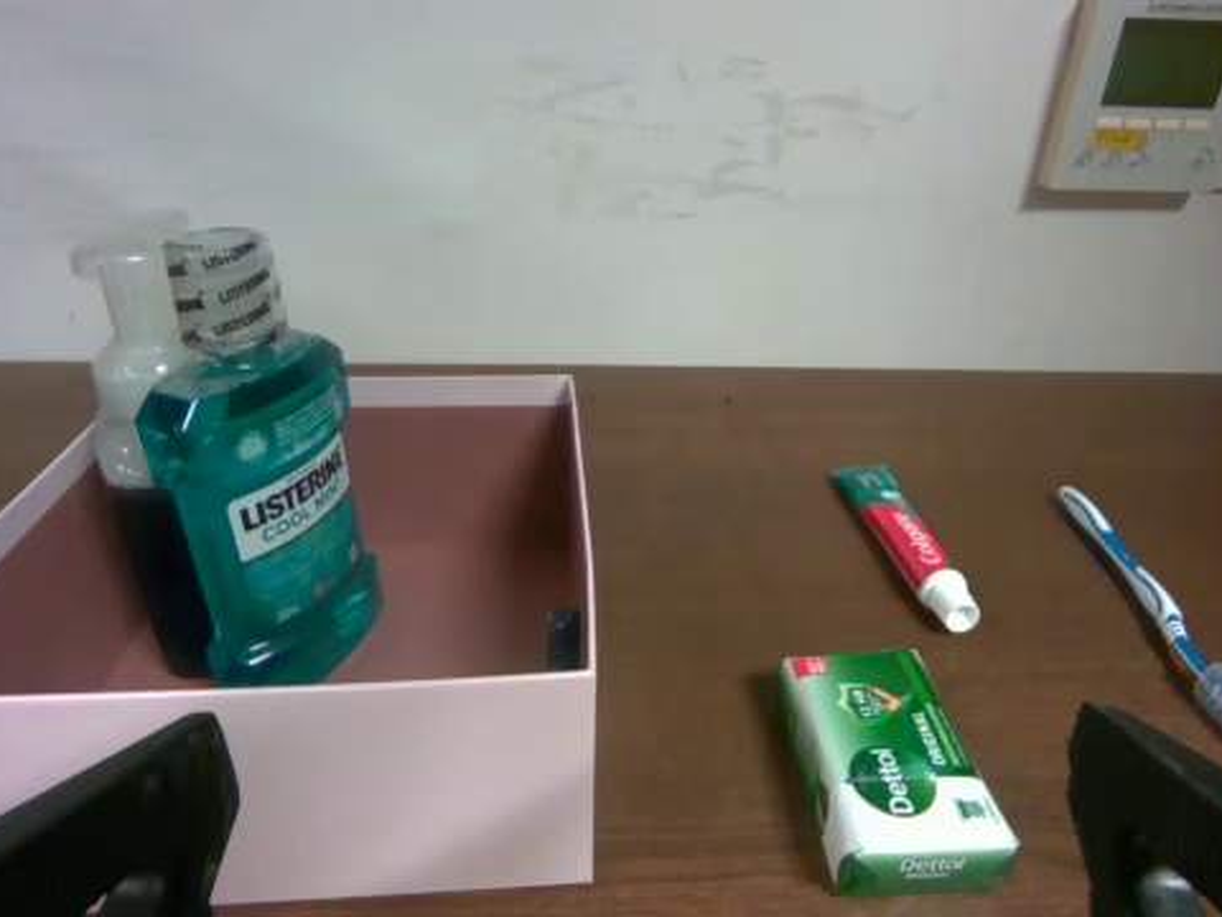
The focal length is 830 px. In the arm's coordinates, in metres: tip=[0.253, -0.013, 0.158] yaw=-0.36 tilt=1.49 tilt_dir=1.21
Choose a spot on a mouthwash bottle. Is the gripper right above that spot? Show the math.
Mouthwash bottle: pixel (243, 416)
Spot straight below the gripper: below the picture
Offset right in the picture ≈ -0.123 m
Offset up in the picture ≈ 0.167 m
Picture right, in the arm's axes = (cos(yaw), sin(yaw)) = (cos(-0.36), sin(-0.36)) = (0.936, -0.352)
Picture up, in the arm's axes = (-sin(yaw), cos(yaw)) = (0.352, 0.936)
Move = offset right × picture right + offset up × picture up = -0.123 × (0.936, -0.352) + 0.167 × (0.352, 0.936) = (-0.056, 0.200) m
Goal = tip + move = (0.253, -0.013) + (-0.056, 0.200) = (0.197, 0.187) m
Length of the move = √((-0.056)² + 0.200²) = 0.208 m
Lined up (within 0.02 m)? 0.208 ≥ 0.02, so no
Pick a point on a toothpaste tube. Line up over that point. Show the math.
Toothpaste tube: pixel (866, 482)
Spot straight below the gripper: below the picture
Offset right in the picture ≈ 0.137 m
Offset up in the picture ≈ 0.332 m
Picture right, in the arm's axes = (cos(yaw), sin(yaw)) = (cos(-0.36), sin(-0.36)) = (0.936, -0.352)
Picture up, in the arm's axes = (-sin(yaw), cos(yaw)) = (0.352, 0.936)
Move = offset right × picture right + offset up × picture up = 0.137 × (0.936, -0.352) + 0.332 × (0.352, 0.936) = (0.245, 0.263) m
Goal = tip + move = (0.253, -0.013) + (0.245, 0.263) = (0.498, 0.250) m
Length of the move = √(0.245² + 0.263²) = 0.359 m
Already lined up (within 0.02 m)? 0.359 ≥ 0.02, so no
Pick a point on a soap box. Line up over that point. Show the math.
Soap box: pixel (910, 818)
Spot straight below the gripper: below the picture
Offset right in the picture ≈ 0.092 m
Offset up in the picture ≈ 0.103 m
Picture right, in the arm's axes = (cos(yaw), sin(yaw)) = (cos(-0.36), sin(-0.36)) = (0.936, -0.352)
Picture up, in the arm's axes = (-sin(yaw), cos(yaw)) = (0.352, 0.936)
Move = offset right × picture right + offset up × picture up = 0.092 × (0.936, -0.352) + 0.103 × (0.352, 0.936) = (0.122, 0.064) m
Goal = tip + move = (0.253, -0.013) + (0.122, 0.064) = (0.375, 0.051) m
Length of the move = √(0.122² + 0.064²) = 0.138 m
Already lined up (within 0.02 m)? 0.138 ≥ 0.02, so no
